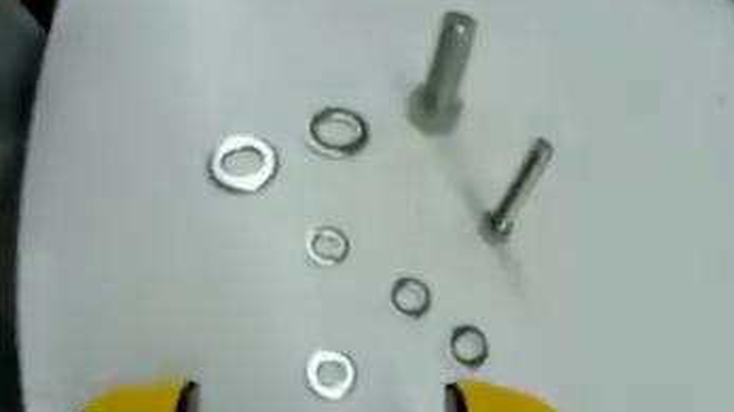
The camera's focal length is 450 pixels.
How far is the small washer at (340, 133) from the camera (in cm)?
24.0
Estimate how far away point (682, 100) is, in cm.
28.4
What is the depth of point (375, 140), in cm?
23.7
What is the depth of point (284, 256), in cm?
19.3
